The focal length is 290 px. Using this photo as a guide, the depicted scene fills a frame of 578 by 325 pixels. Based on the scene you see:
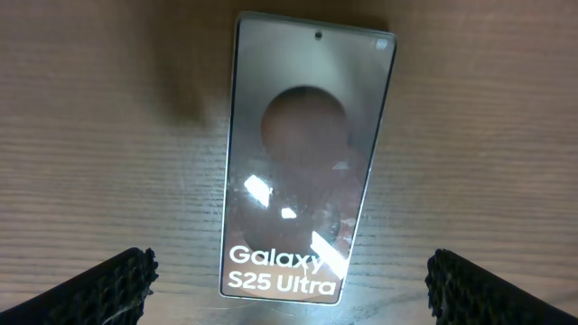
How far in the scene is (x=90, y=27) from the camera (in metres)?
0.136

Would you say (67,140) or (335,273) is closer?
(67,140)

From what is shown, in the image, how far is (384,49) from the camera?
139mm

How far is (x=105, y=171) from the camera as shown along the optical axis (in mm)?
159

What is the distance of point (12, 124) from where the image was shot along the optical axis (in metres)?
0.147

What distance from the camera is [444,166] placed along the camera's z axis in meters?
0.172

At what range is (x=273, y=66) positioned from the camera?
5.51 inches

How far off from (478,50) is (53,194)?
0.242 m

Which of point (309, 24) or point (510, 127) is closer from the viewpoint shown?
point (309, 24)

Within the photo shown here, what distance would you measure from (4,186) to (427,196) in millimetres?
240

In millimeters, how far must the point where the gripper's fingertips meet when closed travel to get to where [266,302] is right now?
118

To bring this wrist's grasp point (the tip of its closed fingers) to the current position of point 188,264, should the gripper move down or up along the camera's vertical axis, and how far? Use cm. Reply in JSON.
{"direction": "down", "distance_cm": 3.0}

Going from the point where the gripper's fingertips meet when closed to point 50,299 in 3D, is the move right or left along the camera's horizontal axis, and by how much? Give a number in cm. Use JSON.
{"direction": "left", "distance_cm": 5.2}

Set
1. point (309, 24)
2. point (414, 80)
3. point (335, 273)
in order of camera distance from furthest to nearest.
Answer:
point (335, 273) → point (414, 80) → point (309, 24)

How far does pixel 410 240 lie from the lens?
187mm

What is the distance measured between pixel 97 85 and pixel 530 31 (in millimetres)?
222

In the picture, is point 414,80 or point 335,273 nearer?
point 414,80

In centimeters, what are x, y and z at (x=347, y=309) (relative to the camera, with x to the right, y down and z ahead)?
(3.8, 10.2, 20.2)

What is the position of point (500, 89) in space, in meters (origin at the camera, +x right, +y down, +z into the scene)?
(0.115, -0.040, 0.159)

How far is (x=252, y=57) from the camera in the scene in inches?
5.44

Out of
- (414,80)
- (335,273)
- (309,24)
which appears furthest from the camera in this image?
(335,273)

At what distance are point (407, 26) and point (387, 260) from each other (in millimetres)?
140

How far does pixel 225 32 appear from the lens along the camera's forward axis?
0.463ft

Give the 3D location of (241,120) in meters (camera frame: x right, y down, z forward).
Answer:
(-0.025, -0.021, 0.148)

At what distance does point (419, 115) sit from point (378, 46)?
4.7cm

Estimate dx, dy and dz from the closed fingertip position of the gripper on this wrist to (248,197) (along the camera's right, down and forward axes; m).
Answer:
(-0.023, -0.015, 0.066)

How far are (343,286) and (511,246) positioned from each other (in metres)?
0.117
